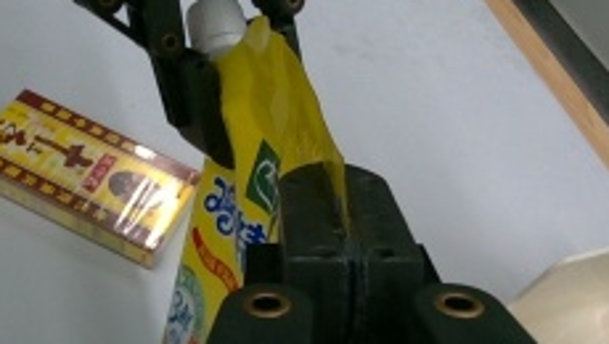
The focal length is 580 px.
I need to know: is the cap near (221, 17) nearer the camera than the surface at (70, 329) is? yes
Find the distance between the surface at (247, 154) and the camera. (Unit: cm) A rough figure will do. The depth is 16 centimetres.
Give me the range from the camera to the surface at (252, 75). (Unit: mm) It's about 161 millimetres away.
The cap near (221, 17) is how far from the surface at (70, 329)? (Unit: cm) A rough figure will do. Close to 19 centimetres.
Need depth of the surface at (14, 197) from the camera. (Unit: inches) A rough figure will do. 12 inches or so.
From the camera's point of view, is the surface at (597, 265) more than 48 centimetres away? no
